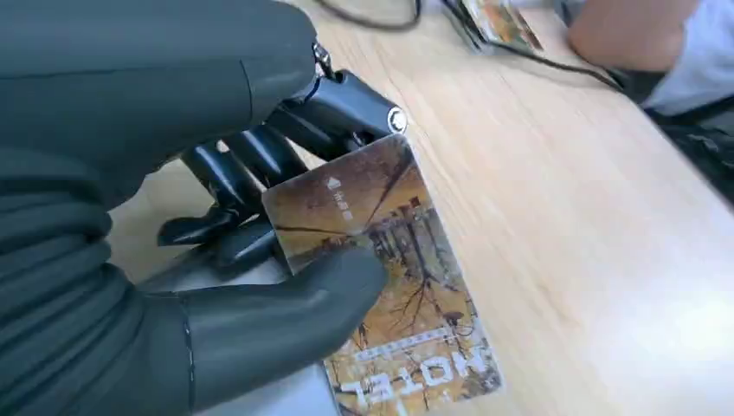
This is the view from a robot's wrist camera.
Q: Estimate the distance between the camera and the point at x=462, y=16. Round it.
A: 0.32 m
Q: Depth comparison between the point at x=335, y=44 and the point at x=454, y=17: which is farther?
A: The point at x=454, y=17
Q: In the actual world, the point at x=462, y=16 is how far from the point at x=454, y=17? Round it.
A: 0.01 m
